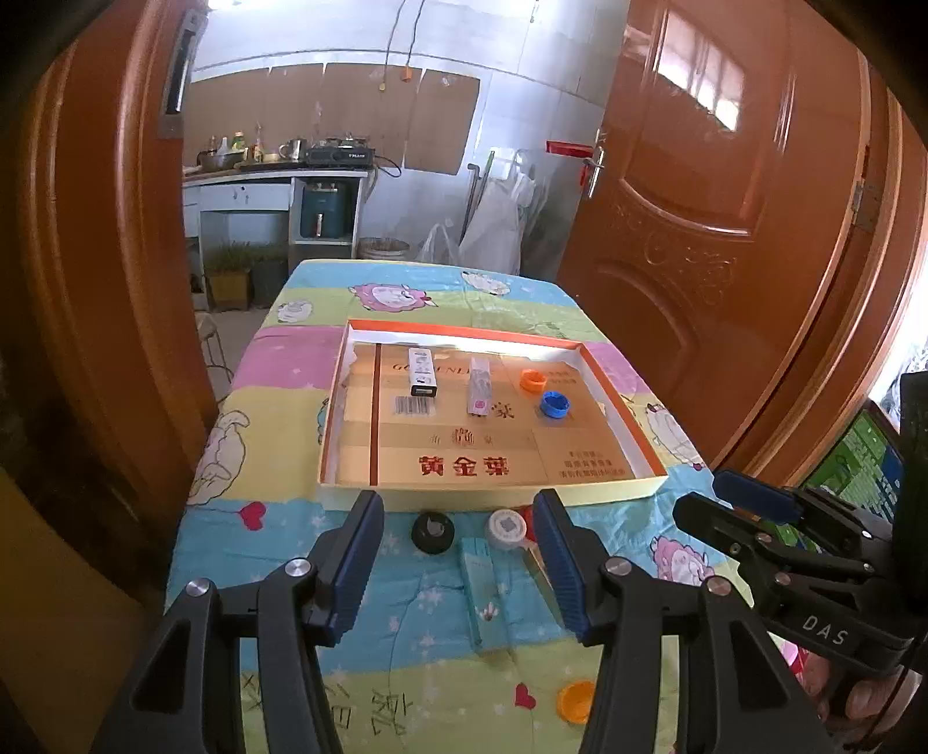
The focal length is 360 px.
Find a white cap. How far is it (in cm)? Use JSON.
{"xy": [507, 530], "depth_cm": 24.6}
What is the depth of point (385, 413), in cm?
32.1
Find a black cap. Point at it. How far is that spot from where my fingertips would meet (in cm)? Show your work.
Where the fingertips would meet: pixel (460, 498), depth ≈ 13.1 cm
Black cap: pixel (433, 530), depth ≈ 23.7 cm
Forward = object depth − fingertip depth = 23.7 − 13.1 = 10.6 cm
Right of the fingertips ≈ -1.9 cm
Down from the fingertips ≈ 5.2 cm
Total distance = √(forward² + right² + down²) = √(10.6² + (-1.9)² + 5.2²) = 12.0 cm
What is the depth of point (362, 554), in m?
0.092
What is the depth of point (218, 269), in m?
1.469
